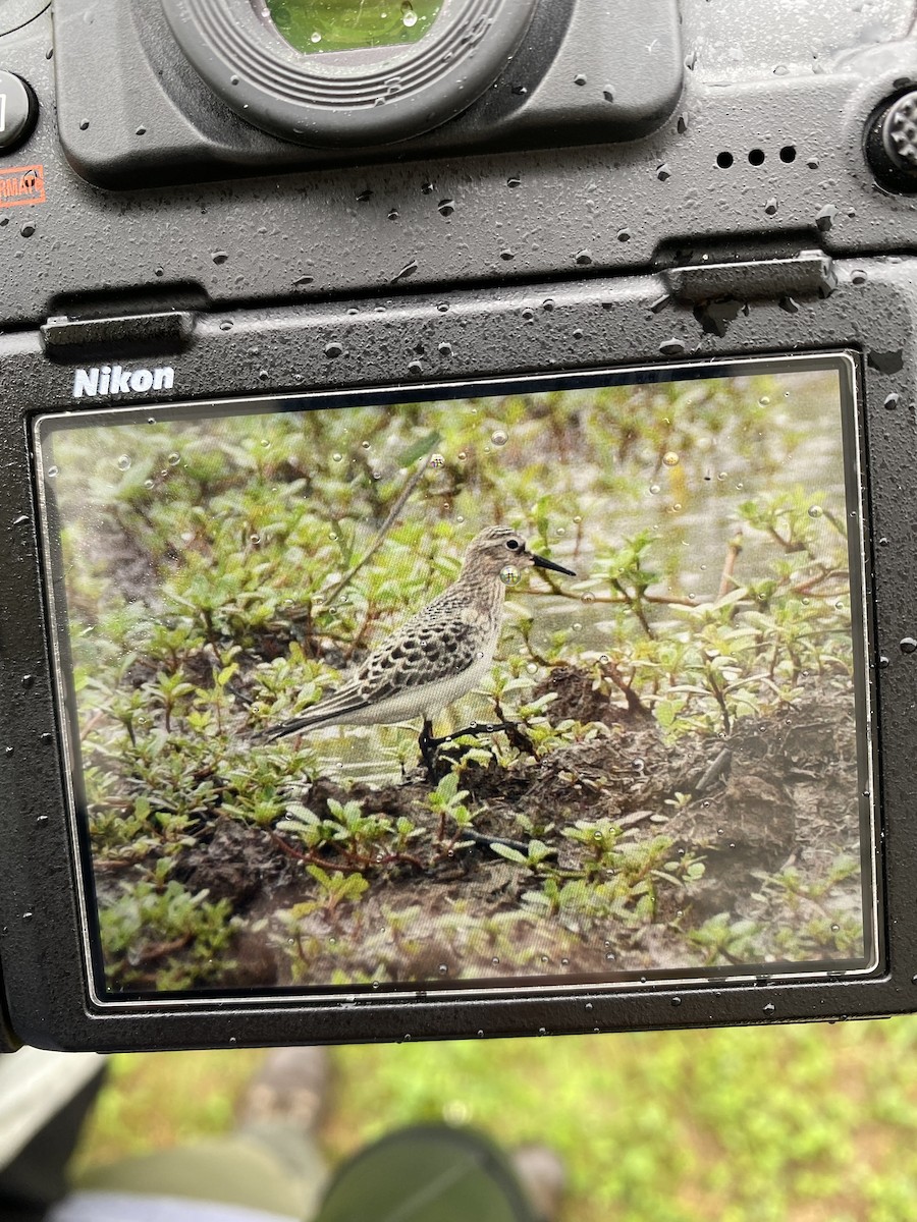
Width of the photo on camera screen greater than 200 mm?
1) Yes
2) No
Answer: 2) No
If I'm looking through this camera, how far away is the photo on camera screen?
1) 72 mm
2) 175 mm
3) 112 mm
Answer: 3) 112 mm
